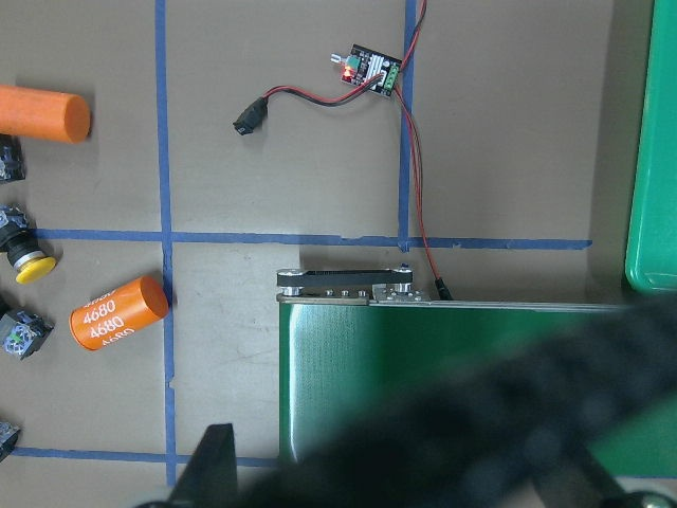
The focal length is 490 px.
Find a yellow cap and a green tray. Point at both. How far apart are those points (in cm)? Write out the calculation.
Yellow cap: pixel (36, 269), depth ≈ 47.7 cm
Green tray: pixel (652, 238), depth ≈ 47.5 cm
Offset across the image ≈ 60.0 cm
Depth offset = 47.7 - 47.5 = 0.2 cm
Total distance = sqrt(offset across the image^2 + depth offset^2) = sqrt(60.0^2 + 0.2^2) = 60.0 cm
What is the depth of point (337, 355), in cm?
43.0
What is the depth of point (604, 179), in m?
0.474
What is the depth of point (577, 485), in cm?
11.6
